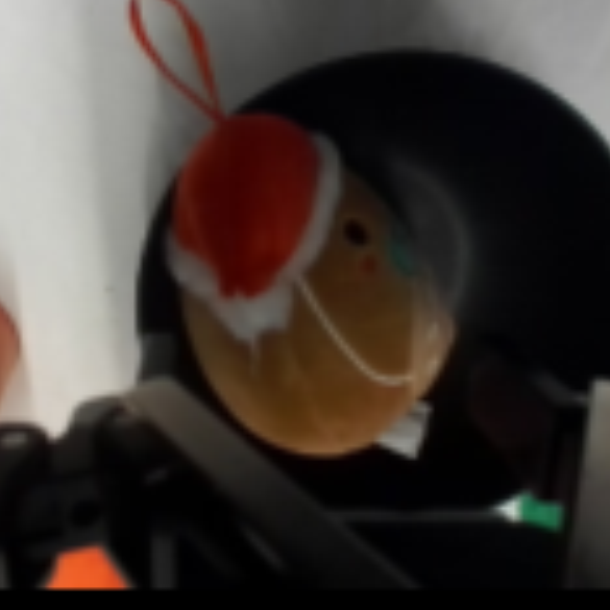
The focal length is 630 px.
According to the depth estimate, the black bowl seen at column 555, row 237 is 249 millimeters from the camera.
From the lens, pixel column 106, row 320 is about 273 millimeters away.
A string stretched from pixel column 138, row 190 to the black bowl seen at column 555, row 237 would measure 162 millimeters.
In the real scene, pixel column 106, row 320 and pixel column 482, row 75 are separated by 177 millimeters, point to point.
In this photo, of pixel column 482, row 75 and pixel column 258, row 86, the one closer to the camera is pixel column 482, row 75.
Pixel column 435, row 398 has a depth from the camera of 285 millimeters.
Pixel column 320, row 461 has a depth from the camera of 263 millimeters.
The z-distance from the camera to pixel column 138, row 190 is 257 millimeters.
